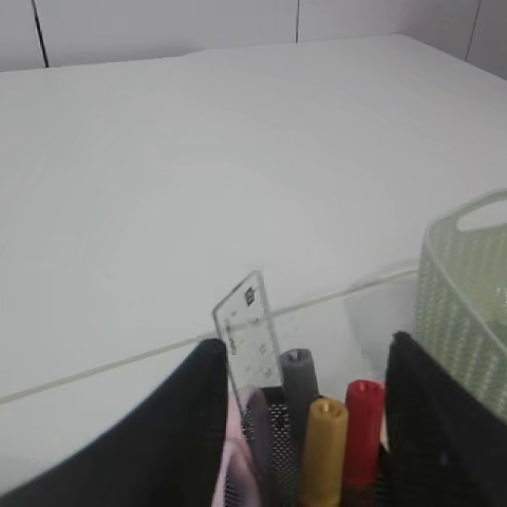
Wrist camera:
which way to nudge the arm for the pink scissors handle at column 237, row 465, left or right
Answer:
left
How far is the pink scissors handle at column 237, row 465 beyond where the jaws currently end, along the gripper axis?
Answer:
roughly 0.9 inches
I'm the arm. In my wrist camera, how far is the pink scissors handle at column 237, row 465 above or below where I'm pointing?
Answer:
down: 2.0 inches
